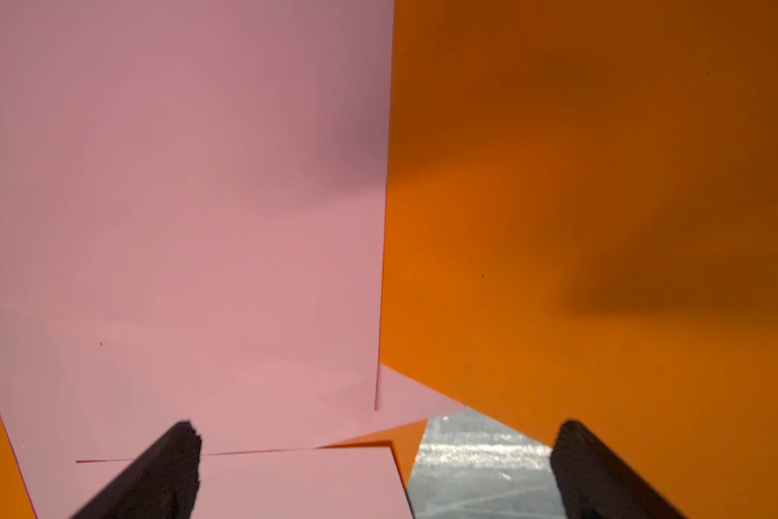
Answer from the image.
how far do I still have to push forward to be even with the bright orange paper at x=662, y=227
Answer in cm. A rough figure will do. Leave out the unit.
4

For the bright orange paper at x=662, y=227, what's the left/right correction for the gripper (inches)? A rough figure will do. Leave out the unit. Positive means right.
+3

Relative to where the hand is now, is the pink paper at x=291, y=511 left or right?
left

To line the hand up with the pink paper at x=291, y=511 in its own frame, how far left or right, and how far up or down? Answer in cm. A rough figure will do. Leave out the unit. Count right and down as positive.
(-4, +11)

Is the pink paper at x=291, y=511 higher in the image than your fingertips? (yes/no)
No

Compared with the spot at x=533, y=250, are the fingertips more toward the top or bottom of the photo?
Bottom

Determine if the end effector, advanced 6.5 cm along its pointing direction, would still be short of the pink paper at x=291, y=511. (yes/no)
No

